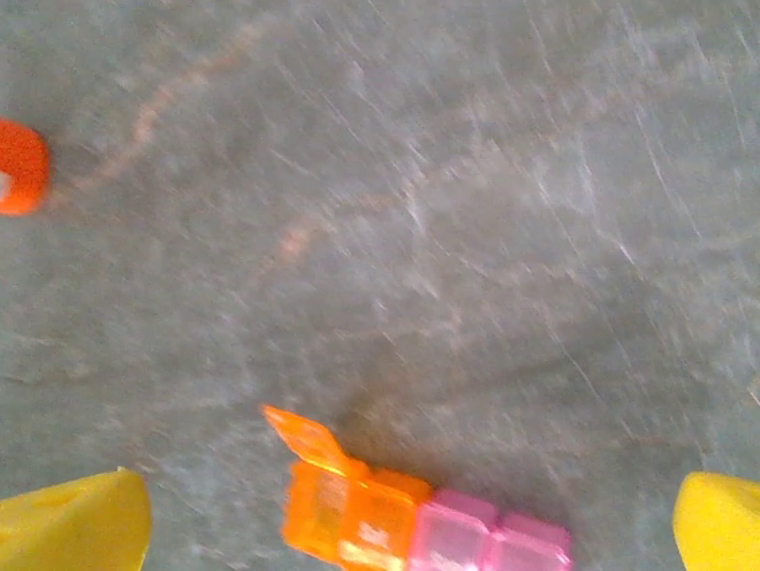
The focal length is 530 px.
**Question:** Say how far the tool tip is from the orange bottle at (11, 156). Measure in cm. Number only.
**Answer:** 31

**Question:** Does the TCP fall short of the pink box at (453, 523) after 3 centimetres along its heading?
**Answer:** Yes

**Question:** How should the TCP move, along its own three axes, to reach the orange container at (349, 513) in cm? Number only. Count right and up and forward as positive.
**Answer:** (-3, -10, 8)

